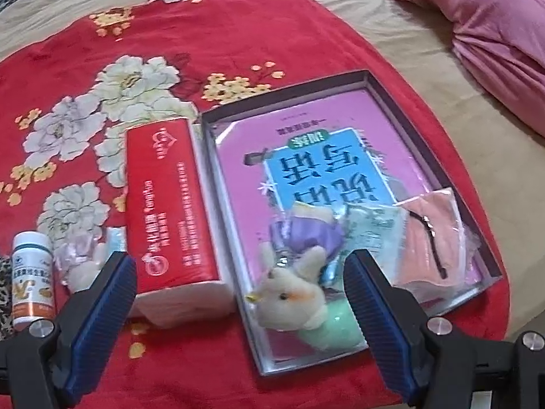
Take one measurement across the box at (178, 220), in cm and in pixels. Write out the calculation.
True size ≈ 6.9 cm
Edge pixels: (126, 231), (209, 214)
Apparent size = √((209 - 126)² + (231 - 214)²) = 85 px
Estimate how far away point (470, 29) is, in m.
0.409
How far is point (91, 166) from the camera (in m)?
0.434
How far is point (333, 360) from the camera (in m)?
0.254
